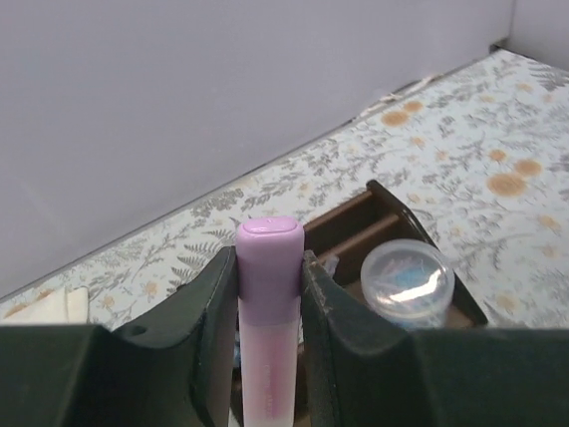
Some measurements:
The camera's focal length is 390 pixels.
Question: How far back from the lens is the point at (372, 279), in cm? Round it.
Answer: 27cm.

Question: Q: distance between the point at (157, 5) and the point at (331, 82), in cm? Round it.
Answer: 28cm.

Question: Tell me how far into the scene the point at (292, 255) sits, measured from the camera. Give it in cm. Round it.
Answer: 13cm.

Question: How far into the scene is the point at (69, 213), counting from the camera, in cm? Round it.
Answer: 54cm.

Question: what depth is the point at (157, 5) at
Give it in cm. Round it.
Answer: 44cm.

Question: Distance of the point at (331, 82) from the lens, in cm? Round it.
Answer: 61cm.

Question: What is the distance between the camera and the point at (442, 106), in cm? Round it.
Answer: 61cm.

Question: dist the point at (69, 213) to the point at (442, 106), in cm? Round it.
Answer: 58cm.

